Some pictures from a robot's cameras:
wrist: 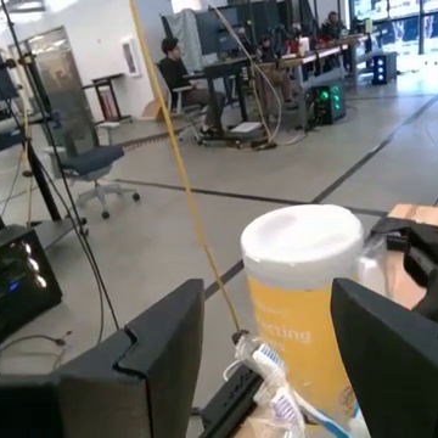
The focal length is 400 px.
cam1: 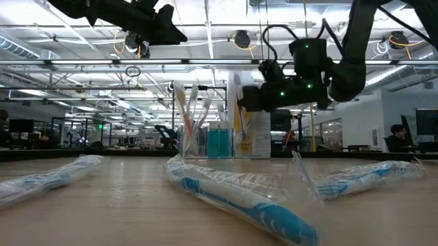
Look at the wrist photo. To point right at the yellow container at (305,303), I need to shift 5.0 centimetres right and 11.2 centimetres down.
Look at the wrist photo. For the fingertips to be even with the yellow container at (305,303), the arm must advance 17.6 centimetres.
